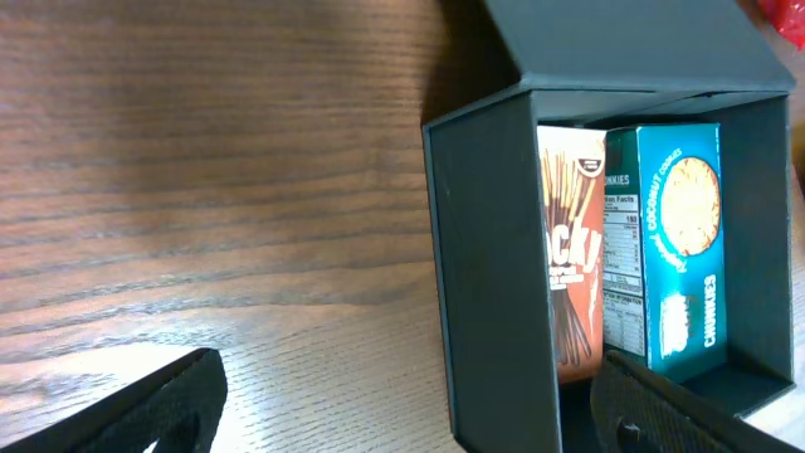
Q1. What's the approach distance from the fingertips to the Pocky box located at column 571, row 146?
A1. The forward offset of the Pocky box located at column 571, row 146 from the gripper's fingertips along the gripper's pointing direction is 0.150 m.

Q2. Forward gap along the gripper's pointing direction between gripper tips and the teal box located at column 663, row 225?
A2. The teal box located at column 663, row 225 lies ahead of the gripper tips, along the gripper axis, by 0.142 m.

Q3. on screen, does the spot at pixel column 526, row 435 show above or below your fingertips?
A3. The spot at pixel column 526, row 435 appears below the fingertips in the picture.

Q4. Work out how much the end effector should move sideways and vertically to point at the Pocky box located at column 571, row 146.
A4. The gripper is lined up with the Pocky box located at column 571, row 146 once it moves 0.092 m to the right and 0.013 m up.

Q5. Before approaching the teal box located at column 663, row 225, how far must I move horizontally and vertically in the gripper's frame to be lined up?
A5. Aligning the claw with the teal box located at column 663, row 225 in the gripper's own frame takes 0.151 m to the right and 0.032 m down.

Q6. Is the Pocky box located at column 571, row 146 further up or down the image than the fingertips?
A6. The Pocky box located at column 571, row 146 is further up in the image.

